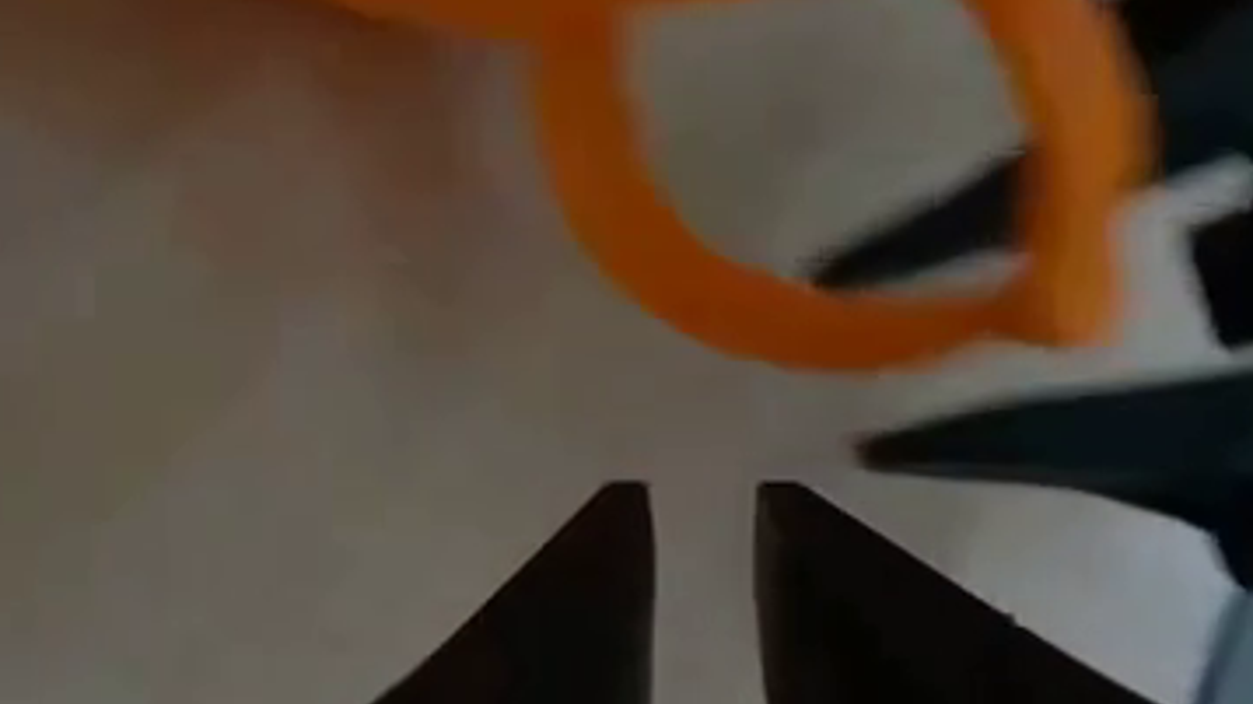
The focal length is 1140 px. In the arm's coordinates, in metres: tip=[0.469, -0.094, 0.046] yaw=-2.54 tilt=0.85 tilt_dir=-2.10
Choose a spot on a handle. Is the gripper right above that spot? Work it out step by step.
Handle: pixel (841, 316)
Where the gripper would land: (419, 492)
Offset right in the picture ≈ 0.013 m
Offset up in the picture ≈ 0.022 m
Picture right, in the arm's axes = (cos(yaw), sin(yaw)) = (cos(-2.54), sin(-2.54)) = (-0.824, -0.566)
Picture up, in the arm's axes = (-sin(yaw), cos(yaw)) = (0.566, -0.824)
Move = offset right × picture right + offset up × picture up = 0.013 × (-0.824, -0.566) + 0.022 × (0.566, -0.824) = (0.002, -0.025) m
Goal = tip + move = (0.469, -0.094) + (0.002, -0.025) = (0.471, -0.119) m
Distance to move = √(0.002² + (-0.025)²) = 0.025 m
Lined up (within 0.02 m)? 0.025 ≥ 0.02, so no
